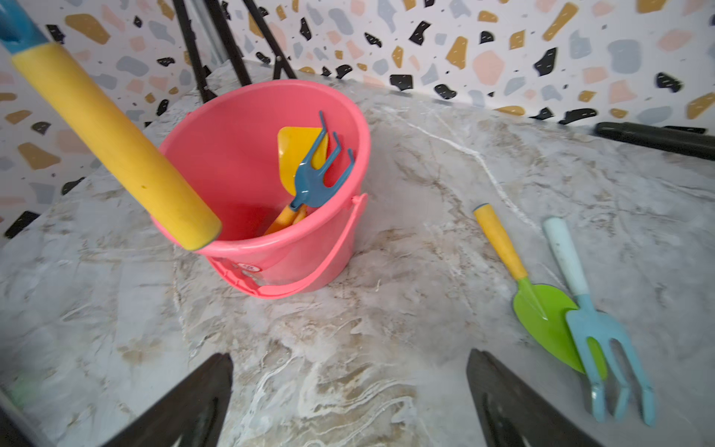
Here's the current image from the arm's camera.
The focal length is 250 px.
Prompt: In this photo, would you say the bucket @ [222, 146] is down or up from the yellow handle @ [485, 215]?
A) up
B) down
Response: A)

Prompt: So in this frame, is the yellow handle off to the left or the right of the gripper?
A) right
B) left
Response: A)

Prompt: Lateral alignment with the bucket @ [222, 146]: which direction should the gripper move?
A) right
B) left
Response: B)

